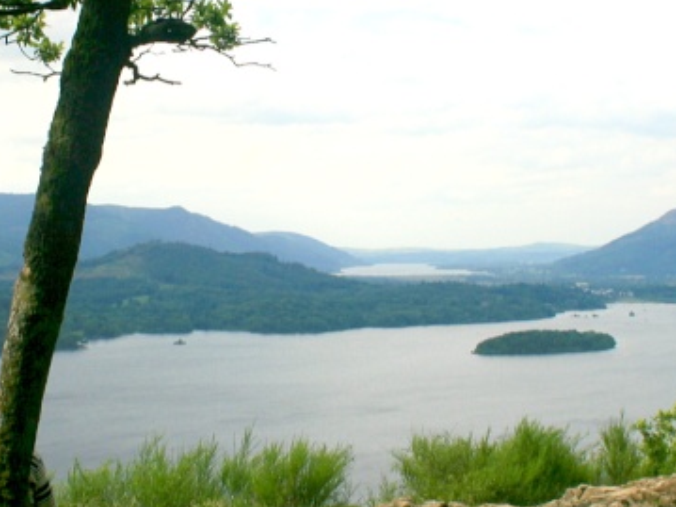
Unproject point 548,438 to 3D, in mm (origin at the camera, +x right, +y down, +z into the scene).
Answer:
(2249, 1961, 12564)

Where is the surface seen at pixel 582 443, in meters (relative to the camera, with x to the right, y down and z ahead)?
(2.74, 2.12, 13.20)

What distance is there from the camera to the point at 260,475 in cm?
1192

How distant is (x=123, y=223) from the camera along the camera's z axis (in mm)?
40244

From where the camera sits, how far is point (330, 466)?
39.5 ft

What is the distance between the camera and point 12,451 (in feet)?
18.3

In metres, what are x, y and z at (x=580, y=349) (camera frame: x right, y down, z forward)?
(5.04, 1.96, 24.27)

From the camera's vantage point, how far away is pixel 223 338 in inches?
1016

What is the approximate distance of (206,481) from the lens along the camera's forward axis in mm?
11810

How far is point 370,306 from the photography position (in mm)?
31169

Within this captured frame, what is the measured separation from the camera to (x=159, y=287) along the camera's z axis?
2720 centimetres

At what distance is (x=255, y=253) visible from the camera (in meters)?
34.9
